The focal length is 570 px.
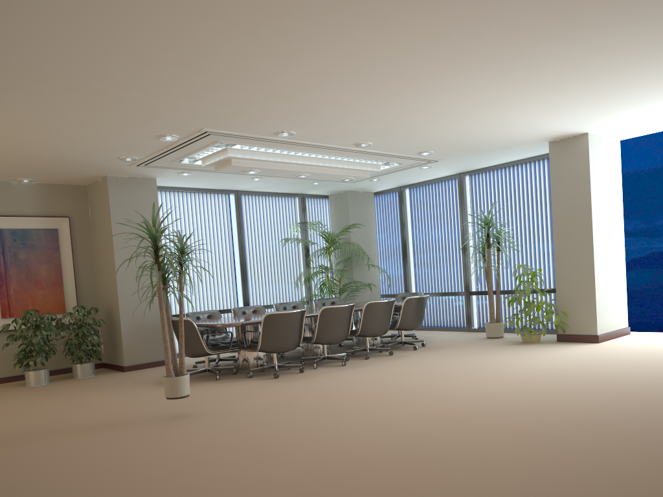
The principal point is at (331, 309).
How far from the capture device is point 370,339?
9597 millimetres

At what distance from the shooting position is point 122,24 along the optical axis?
12.7ft

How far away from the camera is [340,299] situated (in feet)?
35.4

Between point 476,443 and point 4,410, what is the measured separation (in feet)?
17.4

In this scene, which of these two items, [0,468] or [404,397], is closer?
[0,468]

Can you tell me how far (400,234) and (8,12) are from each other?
9.43m

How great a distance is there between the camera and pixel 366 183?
11.3 m

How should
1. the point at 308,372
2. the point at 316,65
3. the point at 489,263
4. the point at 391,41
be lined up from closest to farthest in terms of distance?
1. the point at 391,41
2. the point at 316,65
3. the point at 308,372
4. the point at 489,263

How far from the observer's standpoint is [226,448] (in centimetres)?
432

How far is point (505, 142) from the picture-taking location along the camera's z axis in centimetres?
841

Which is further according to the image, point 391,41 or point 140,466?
point 391,41

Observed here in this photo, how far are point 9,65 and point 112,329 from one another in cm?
532

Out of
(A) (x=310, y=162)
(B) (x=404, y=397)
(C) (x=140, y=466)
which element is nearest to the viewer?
(C) (x=140, y=466)

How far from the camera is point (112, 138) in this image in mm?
6671

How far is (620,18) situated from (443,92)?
184 cm

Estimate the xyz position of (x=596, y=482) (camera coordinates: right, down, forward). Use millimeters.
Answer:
(1464, 957, 3152)

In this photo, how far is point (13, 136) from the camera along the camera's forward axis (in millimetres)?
6306

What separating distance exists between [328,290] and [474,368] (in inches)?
213

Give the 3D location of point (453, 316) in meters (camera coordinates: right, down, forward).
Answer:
(2.45, 0.15, 11.48)

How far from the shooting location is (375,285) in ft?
41.2

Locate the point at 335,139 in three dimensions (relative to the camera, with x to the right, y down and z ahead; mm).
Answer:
(55, -2233, 7507)

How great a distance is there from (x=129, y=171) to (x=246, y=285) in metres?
3.33

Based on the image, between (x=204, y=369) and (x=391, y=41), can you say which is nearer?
(x=391, y=41)
